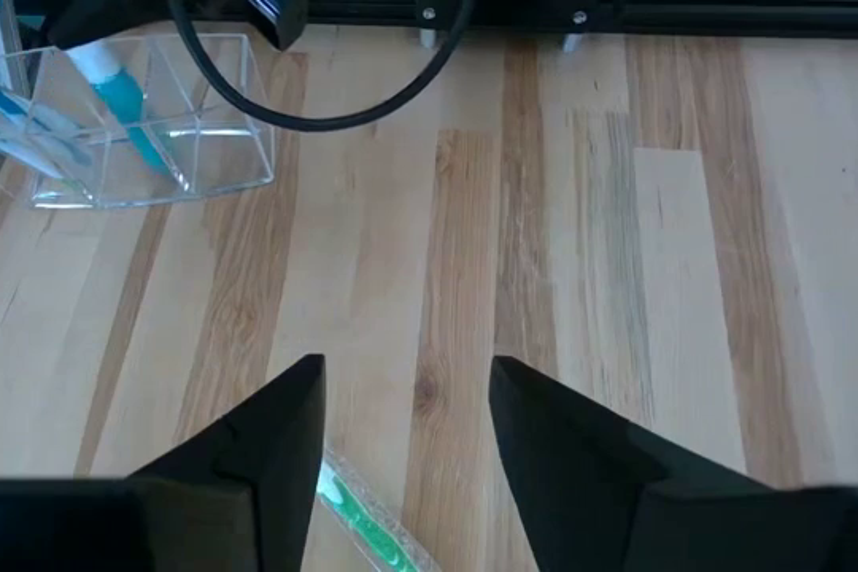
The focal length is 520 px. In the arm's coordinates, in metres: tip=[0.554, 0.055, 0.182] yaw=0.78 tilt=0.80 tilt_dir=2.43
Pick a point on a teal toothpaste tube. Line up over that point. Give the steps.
Teal toothpaste tube: at (123, 83)
Spot straight below the gripper: (403, 469)
Offset right in the picture ≈ -0.160 m
Offset up in the picture ≈ 0.208 m
Picture right, in the arm's axes = (cos(yaw), sin(yaw)) = (cos(0.78), sin(0.78)) = (0.711, 0.703)
Picture up, in the arm's axes = (-sin(yaw), cos(yaw)) = (-0.703, 0.711)
Move = offset right × picture right + offset up × picture up = -0.160 × (0.711, 0.703) + 0.208 × (-0.703, 0.711) = (-0.260, 0.035) m
New position = tip + move = (0.554, 0.055) + (-0.260, 0.035) = (0.294, 0.090) m
Length of the move = √((-0.260)² + 0.035²) = 0.262 m
Lined up before the move (within 0.02 m)? 0.262 ≥ 0.02, so no
